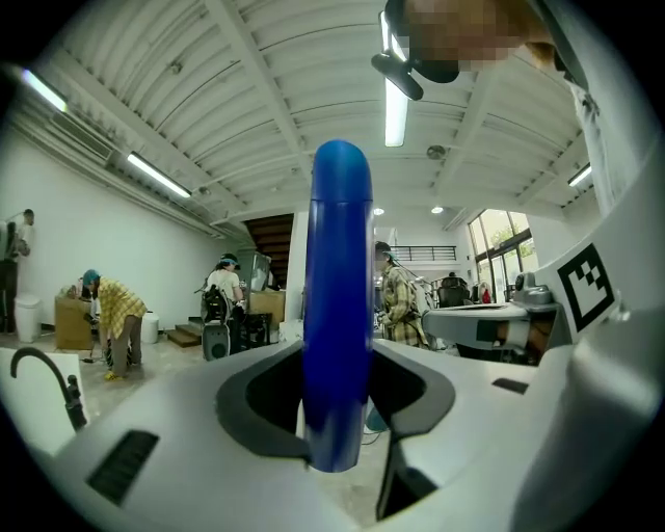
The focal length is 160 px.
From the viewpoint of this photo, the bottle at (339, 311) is 0.060 meters away.
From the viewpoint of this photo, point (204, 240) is 3.316 meters away.
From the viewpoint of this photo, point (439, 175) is 1.832 meters away.
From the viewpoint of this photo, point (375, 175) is 2.045 meters away.
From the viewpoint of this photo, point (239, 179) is 2.114 meters away.
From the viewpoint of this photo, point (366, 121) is 1.261 meters away.
